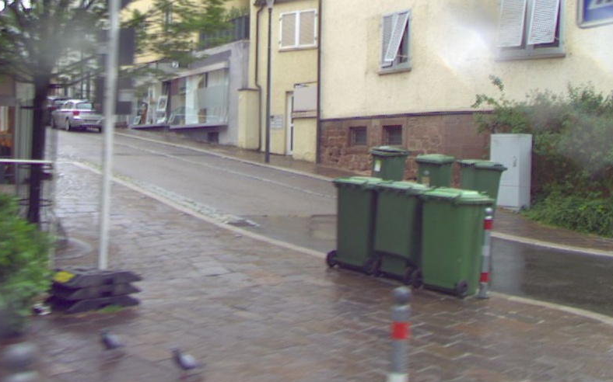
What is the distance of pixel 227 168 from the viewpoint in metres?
20.4

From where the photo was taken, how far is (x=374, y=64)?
70.4 feet

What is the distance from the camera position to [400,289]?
8.45m

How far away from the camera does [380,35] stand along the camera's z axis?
21.3 meters

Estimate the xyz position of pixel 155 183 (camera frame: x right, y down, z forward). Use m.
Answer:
(-3.26, -0.15, 16.48)

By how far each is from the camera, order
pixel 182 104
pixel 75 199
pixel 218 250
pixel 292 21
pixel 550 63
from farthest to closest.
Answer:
1. pixel 182 104
2. pixel 292 21
3. pixel 550 63
4. pixel 75 199
5. pixel 218 250

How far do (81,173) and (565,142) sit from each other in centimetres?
981

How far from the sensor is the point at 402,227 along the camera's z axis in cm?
873

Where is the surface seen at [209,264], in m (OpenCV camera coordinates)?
(-1.13, 0.82, 8.86)

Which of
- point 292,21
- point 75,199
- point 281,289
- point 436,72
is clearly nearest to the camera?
point 281,289

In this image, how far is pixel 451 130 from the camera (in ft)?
62.9

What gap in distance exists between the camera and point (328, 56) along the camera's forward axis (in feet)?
76.3

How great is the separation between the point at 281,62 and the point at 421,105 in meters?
8.48

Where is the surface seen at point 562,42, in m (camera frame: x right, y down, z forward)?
(5.40, -3.12, 17.92)

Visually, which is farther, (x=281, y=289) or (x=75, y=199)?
(x=75, y=199)

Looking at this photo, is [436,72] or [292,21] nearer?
[436,72]

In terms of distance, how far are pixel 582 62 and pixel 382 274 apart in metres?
10.7

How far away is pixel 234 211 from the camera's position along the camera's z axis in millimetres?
13490

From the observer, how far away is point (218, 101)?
2924 cm

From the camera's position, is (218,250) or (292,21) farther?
(292,21)

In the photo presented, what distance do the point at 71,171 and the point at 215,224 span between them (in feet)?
21.3

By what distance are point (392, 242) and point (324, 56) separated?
1530 cm

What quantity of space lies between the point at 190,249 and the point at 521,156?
7.83 metres
